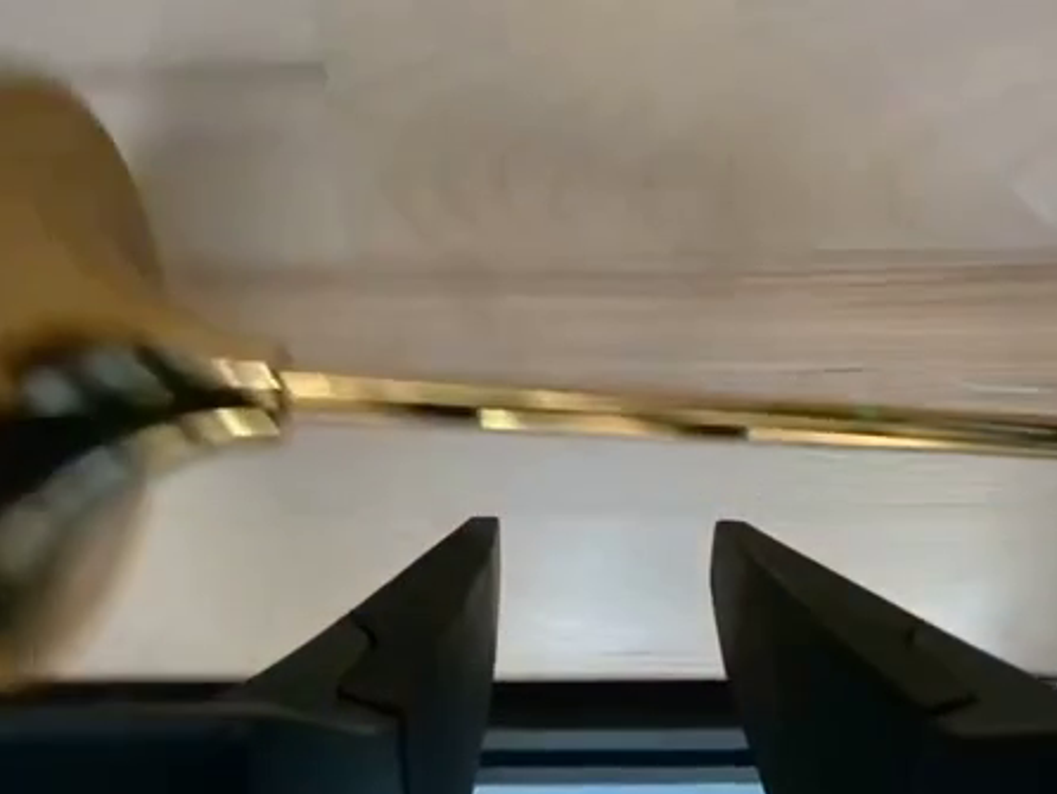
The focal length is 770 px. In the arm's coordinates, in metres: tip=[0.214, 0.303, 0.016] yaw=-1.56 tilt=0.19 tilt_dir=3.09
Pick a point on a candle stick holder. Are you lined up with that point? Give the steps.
Candle stick holder: pixel (688, 423)
Where the gripper would land: (606, 451)
Error right in the picture ≈ 0.013 m
Error up in the picture ≈ 0.006 m
Picture right, in the arm's axes = (cos(yaw), sin(yaw)) = (cos(-1.56), sin(-1.56)) = (0.011, -1.000)
Picture up, in the arm's axes = (-sin(yaw), cos(yaw)) = (1.000, 0.011)
Move = error right × picture right + error up × picture up = 0.013 × (0.011, -1.000) + 0.006 × (1.000, 0.011) = (0.006, -0.013) m
New position = tip + move = (0.214, 0.303) + (0.006, -0.013) = (0.220, 0.290) m
Length of the move = √(0.006² + (-0.013)²) = 0.014 m
Lined up (within 0.02 m)? 0.014 < 0.02, so yes
